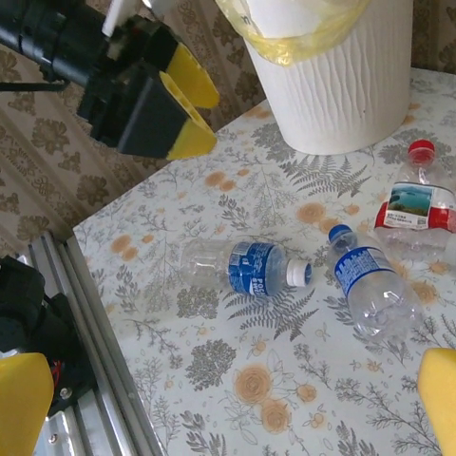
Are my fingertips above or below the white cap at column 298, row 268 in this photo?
Below.
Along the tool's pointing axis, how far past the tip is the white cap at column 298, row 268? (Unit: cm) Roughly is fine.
29 cm.
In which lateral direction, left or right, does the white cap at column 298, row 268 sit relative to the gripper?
Right.
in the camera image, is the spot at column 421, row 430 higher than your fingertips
No.
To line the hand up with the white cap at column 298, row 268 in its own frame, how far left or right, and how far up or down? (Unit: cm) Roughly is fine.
Right by 8 cm, down by 15 cm.
